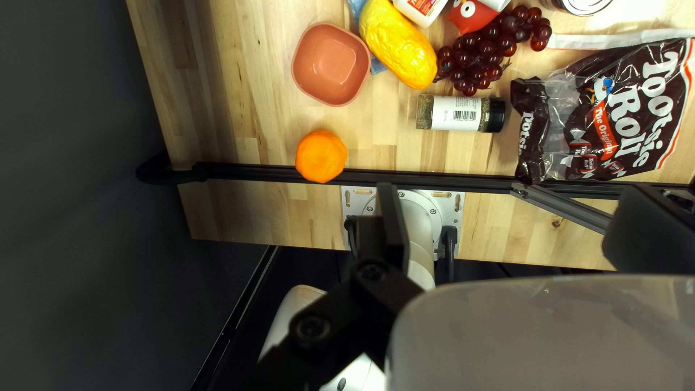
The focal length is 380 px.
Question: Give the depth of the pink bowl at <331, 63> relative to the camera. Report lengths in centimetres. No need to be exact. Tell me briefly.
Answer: Maybe 50 centimeters.

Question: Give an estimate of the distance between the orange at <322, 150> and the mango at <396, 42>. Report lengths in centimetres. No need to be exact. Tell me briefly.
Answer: Roughly 16 centimeters in a straight line.

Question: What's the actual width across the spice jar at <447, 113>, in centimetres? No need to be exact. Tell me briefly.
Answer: About 4 centimeters, judging by the image.

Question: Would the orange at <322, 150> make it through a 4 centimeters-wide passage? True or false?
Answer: False

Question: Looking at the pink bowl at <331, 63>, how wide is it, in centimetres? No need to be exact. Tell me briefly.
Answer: Somewhere near 10 centimeters.

